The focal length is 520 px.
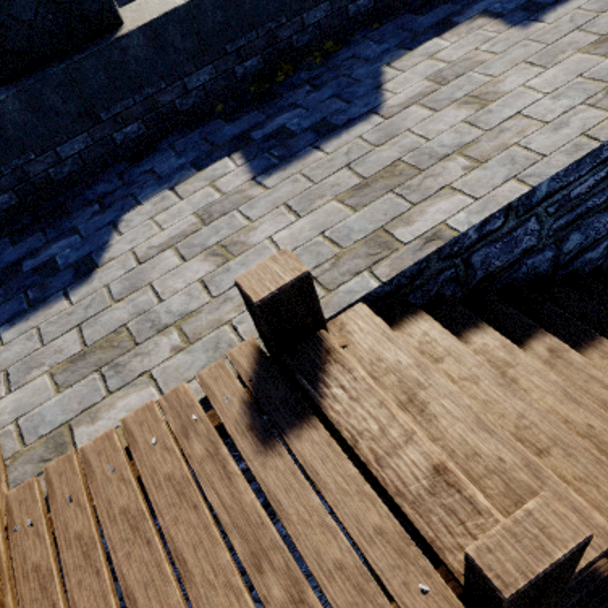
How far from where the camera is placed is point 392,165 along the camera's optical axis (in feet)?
14.1

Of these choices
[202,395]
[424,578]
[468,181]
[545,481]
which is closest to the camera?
[424,578]

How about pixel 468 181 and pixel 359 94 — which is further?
pixel 359 94

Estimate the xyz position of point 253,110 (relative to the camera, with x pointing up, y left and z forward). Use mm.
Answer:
(2017, 557, 5530)

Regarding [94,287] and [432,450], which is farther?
[94,287]

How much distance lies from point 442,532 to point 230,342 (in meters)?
1.77

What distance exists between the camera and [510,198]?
3.69 meters

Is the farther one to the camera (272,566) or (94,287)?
(94,287)

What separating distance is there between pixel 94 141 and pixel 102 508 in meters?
4.06

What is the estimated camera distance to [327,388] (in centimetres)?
272

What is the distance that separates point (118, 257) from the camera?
14.2 feet

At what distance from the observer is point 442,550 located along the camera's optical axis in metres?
2.07

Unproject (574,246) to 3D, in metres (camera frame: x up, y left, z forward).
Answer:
(0.45, -2.18, 4.43)

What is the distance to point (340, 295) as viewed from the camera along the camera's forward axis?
11.2 feet

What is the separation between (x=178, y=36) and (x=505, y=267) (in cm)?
385

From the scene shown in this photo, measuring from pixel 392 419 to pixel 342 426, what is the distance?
0.24 metres

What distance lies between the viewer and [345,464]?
244 centimetres

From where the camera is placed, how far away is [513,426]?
9.08 feet

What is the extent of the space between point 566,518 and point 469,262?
2.35 m

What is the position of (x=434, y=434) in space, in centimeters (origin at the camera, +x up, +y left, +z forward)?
(-66, -64, 263)

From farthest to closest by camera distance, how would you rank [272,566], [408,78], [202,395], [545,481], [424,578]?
[408,78] > [202,395] > [545,481] > [272,566] > [424,578]

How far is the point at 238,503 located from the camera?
241 centimetres

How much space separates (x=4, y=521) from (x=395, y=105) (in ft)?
14.8
